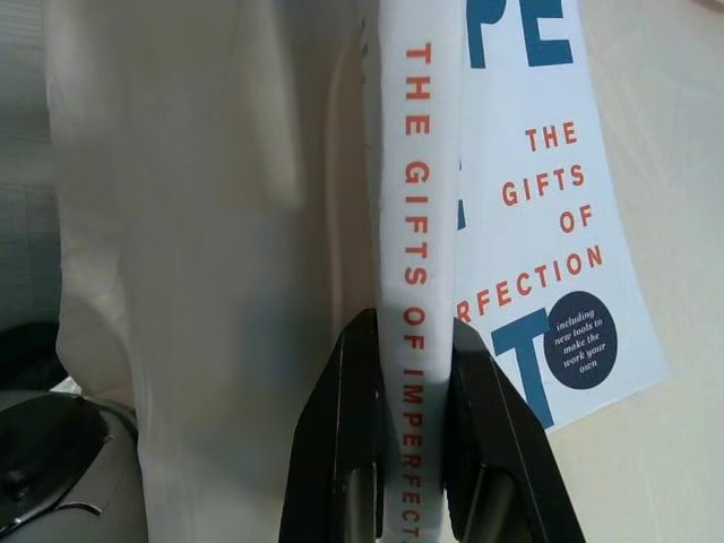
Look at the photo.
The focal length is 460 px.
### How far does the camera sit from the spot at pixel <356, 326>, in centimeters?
~8.9 cm

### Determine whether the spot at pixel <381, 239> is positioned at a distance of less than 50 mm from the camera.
Nope

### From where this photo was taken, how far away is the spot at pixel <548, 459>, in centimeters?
~6.5 cm

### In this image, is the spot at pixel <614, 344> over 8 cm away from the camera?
Yep

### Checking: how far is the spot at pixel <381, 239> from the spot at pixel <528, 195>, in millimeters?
~79 mm

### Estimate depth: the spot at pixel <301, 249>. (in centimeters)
~10.8 cm

